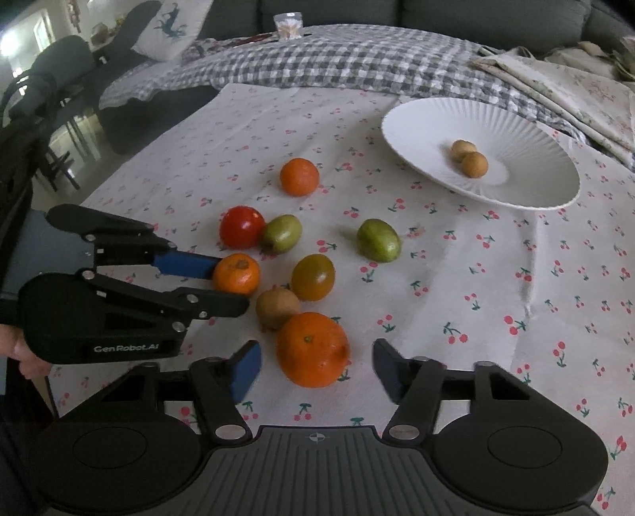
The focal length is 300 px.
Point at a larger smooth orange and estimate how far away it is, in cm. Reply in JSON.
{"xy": [312, 348], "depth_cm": 15.0}
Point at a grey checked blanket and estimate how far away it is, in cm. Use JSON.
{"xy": [376, 58], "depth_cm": 40.2}
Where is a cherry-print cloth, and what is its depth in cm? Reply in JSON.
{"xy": [534, 294], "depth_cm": 17.7}
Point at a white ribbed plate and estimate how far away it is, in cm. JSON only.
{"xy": [530, 174], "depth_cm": 23.9}
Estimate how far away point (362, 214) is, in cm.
25.2
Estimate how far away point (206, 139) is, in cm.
39.8
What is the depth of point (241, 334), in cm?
19.6
